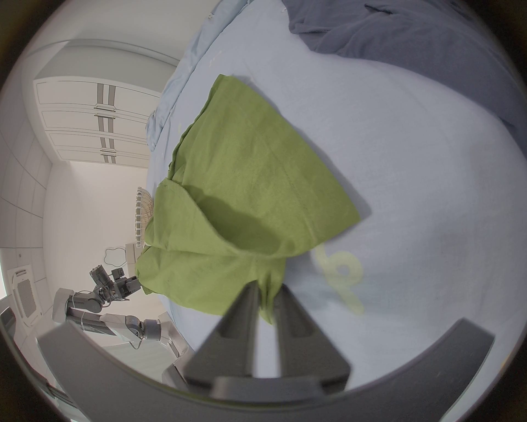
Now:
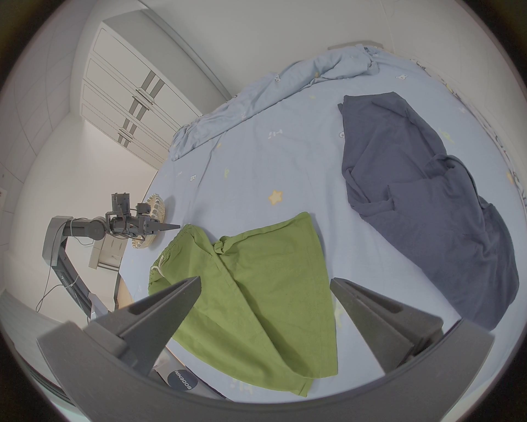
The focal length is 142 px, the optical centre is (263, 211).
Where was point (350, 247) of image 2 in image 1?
[345, 110]
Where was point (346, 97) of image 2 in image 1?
out of view
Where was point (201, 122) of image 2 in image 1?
[161, 100]
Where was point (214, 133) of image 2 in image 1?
[172, 102]
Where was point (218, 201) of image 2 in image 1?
hidden
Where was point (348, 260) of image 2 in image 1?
[352, 138]
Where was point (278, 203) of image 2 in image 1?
hidden
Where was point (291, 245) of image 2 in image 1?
[232, 160]
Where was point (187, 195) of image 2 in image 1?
[160, 173]
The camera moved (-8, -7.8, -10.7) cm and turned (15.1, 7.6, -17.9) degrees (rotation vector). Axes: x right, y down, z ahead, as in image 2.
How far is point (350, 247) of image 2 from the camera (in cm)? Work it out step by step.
Match in image 1: (345, 110)
Lens distortion: too large to triangulate
Depth by eye: about 19.0 cm
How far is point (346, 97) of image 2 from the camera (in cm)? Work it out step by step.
Match in image 1: out of view, so can't triangulate
Depth by eye: about 32.0 cm
